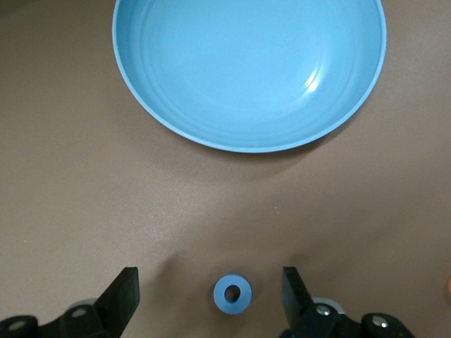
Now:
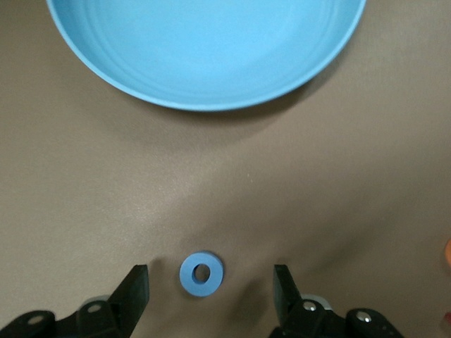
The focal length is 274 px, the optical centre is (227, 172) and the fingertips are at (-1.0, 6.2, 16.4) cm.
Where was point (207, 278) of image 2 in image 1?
[237, 298]
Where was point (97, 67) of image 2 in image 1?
[148, 104]
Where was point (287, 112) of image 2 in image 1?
[311, 153]
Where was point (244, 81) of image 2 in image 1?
[275, 125]
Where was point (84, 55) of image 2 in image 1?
[138, 93]
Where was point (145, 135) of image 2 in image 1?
[185, 167]
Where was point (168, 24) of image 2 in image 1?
[211, 72]
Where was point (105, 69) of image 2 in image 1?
[154, 107]
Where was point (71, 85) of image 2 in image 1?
[123, 119]
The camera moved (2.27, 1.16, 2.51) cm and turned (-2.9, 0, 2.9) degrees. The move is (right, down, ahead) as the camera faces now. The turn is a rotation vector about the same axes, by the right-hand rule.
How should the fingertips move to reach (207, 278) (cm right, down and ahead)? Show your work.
In image 1: (237, 298)
Lens distortion: small
Corrected for the turn = (237, 298) rotated by (2.9, 0, -2.9) degrees = (243, 281)
Disparity in x = 243 - 207 = 36 px
Pixels from centre = 243 - 227 = 16 px
Depth = (focal length * move right - pixels from centre * move ahead) / disparity = (274 * 2.27 - 16 * 2.51) / 36 = (621.98 - 40.16) / 36 = 581.82 / 36 = 16.2 cm
Right of the camera = (x - centre x) * depth / focal length = (207 - 227) * 16.2 / 274 = -1.2 cm
Down from the camera = (y - centre y) * depth / focal length = (278 - 172) * 16.2 / 274 = 6.3 cm
From the fingertips = (right, down, depth) - fingertips = (-1.2, 6.3, 16.2) - (-1.0, 6.2, 16.4) = (-0.2, 0.1, -0.2) cm
Would the fingertips close on that exact spot? yes
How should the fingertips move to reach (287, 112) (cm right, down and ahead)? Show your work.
In image 1: (311, 153)
Lens distortion: small
Corrected for the turn = (311, 153) rotated by (2.9, 0, -2.9) degrees = (310, 135)
Disparity in x = 310 - 287 = 23 px
Pixels from centre = 310 - 227 = 83 px
Depth = (focal length * move right - pixels from centre * move ahead) / disparity = (274 * 2.27 - 83 * 2.51) / 23 = (621.98 - 208.33) / 23 = 413.65 / 23 = 18.0 cm
Right of the camera = (x - centre x) * depth / focal length = (287 - 227) * 18.0 / 274 = 3.9 cm
Down from the camera = (y - centre y) * depth / focal length = (112 - 172) * 18.0 / 274 = -3.9 cm
From the fingertips = (right, down, depth) - fingertips = (3.9, -3.9, 18.0) - (-1.0, 6.2, 16.4) = (4.9, -10.1, 1.6) cm
Would the fingertips close on that exact spot? no
